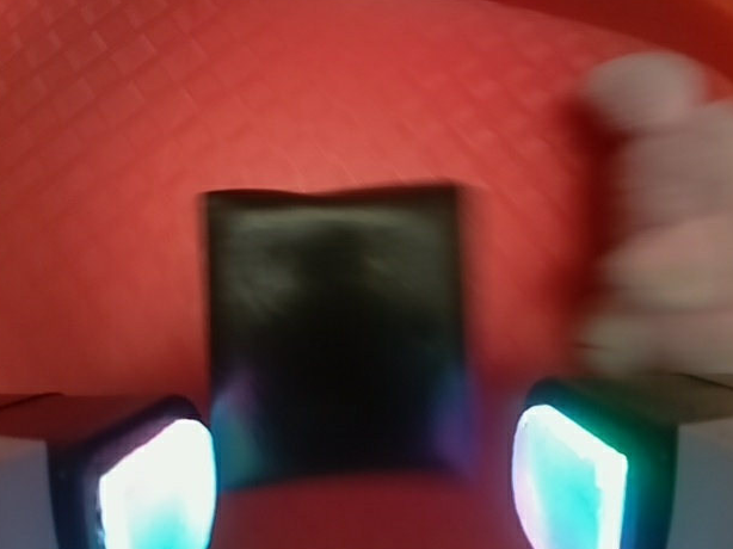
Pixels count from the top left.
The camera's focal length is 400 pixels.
How far off is pixel 439,60 from whoever took this picture (cm)?
9.8 centimeters

How far away does pixel 49,325 sit from the point where this was shot (cm)?
8.6 centimeters

Depth estimate for the orange tray located at 125,128, please. In cm, please.
8.9 centimeters

What depth does the camera see pixel 152,220 at (cm)?
8.9 centimeters

how far away is pixel 30,343 from the camera in this shot
In cm, please.
8.5 centimeters

